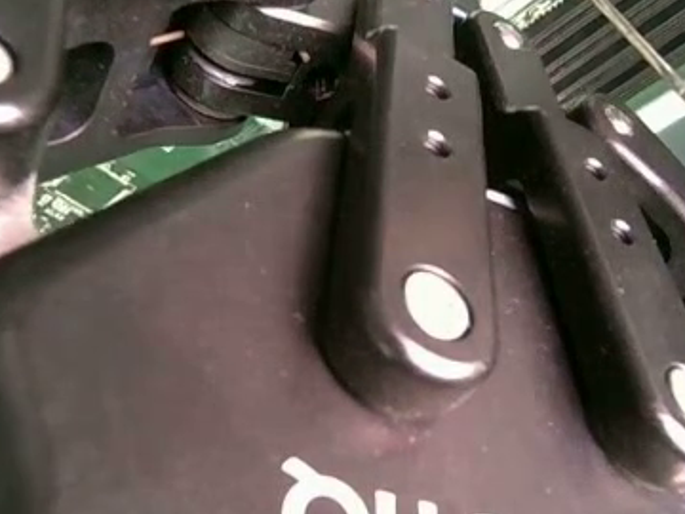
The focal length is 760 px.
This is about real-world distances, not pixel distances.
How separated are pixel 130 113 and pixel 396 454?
0.259 feet

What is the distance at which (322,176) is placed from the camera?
9.1 centimetres

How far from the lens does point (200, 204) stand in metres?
0.08

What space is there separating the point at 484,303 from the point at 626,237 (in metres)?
0.03

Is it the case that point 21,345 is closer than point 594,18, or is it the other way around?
point 21,345

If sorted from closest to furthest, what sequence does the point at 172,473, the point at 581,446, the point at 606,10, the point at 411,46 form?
the point at 172,473
the point at 581,446
the point at 411,46
the point at 606,10

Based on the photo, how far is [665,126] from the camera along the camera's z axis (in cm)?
21.3

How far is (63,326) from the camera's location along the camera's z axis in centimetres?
6.4

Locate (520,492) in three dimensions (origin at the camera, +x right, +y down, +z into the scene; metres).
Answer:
(0.017, 0.023, 0.071)

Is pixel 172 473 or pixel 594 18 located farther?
pixel 594 18

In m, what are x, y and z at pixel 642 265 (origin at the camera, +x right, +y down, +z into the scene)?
(0.037, 0.001, 0.093)

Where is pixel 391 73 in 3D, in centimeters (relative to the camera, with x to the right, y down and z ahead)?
(0.6, -2.4, 9.9)

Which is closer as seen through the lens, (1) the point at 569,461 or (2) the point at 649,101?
(1) the point at 569,461

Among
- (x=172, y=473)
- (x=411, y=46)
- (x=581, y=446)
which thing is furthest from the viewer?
(x=411, y=46)

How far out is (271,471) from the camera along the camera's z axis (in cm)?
6.2

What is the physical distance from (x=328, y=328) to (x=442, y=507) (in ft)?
0.07

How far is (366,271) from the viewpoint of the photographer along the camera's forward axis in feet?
0.24

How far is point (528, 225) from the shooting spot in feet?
0.34

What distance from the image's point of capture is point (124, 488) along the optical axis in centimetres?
5.6

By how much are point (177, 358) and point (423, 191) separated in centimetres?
3.4

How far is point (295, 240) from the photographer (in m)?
0.08

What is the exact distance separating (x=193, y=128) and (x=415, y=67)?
1.66 inches

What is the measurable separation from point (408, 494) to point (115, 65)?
7.4 cm
